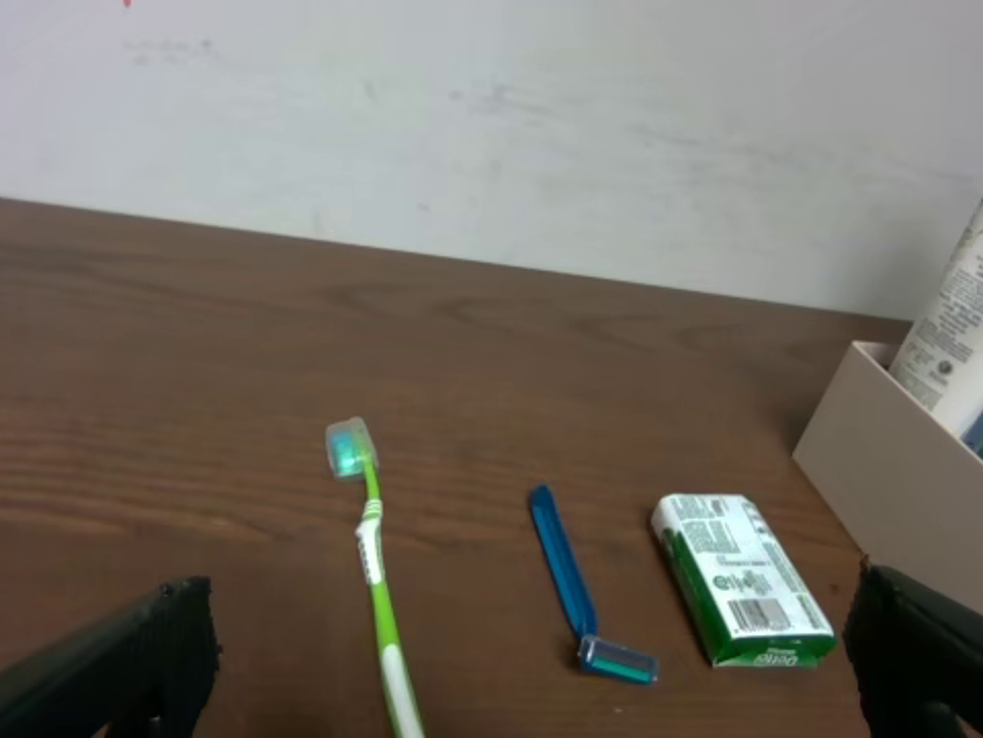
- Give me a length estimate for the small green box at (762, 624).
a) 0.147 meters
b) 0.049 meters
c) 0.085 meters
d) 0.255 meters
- c)
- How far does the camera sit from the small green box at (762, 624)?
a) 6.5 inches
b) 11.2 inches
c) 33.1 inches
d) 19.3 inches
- b)
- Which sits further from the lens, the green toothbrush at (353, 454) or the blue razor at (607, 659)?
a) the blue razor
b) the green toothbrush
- b)
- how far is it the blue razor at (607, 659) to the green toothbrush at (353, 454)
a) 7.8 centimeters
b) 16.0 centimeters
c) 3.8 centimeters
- b)
